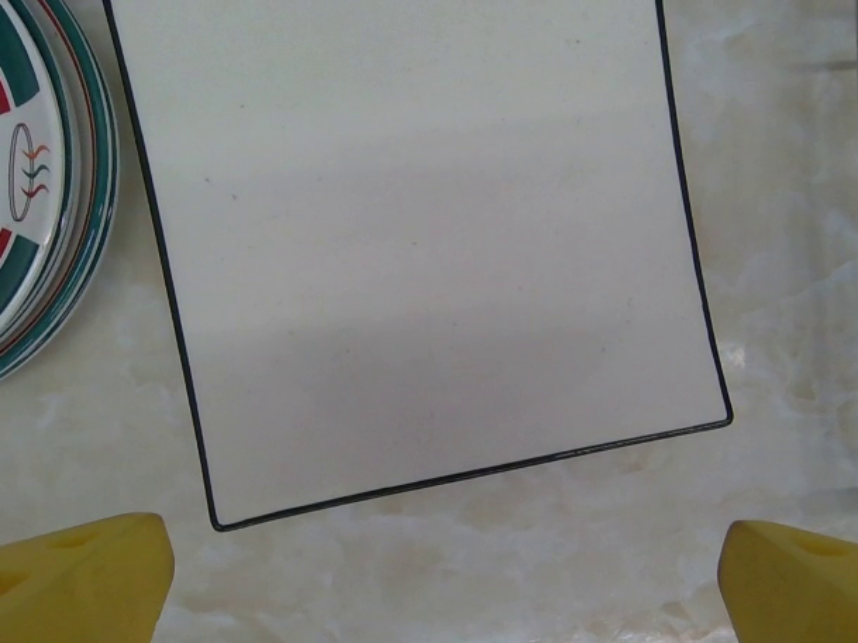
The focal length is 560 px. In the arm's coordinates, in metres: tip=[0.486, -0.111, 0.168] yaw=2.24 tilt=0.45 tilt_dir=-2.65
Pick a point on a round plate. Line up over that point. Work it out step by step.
Round plate: at (35, 172)
Going straight down, the gripper lands at: (416, 418)
Offset right in the image: about -0.137 m
Offset up in the image: about 0.093 m
Image right, in the arm's axes = (cos(yaw), sin(yaw)) = (cos(2.24), sin(2.24)) = (-0.620, 0.784)
Image up, in the arm's axes = (-sin(yaw), cos(yaw)) = (-0.784, -0.620)
Move = offset right * image right + offset up * image up = -0.137 * (-0.620, 0.784) + 0.093 * (-0.784, -0.620) = (0.012, -0.165) m
Goal = tip + move = (0.486, -0.111) + (0.012, -0.165) = (0.498, -0.276) m
Distance to move = sqrt(0.012^2 + (-0.165)^2) = 0.165 m
Lined up to begin with (within 0.02 m)? 0.165 >= 0.02, so no
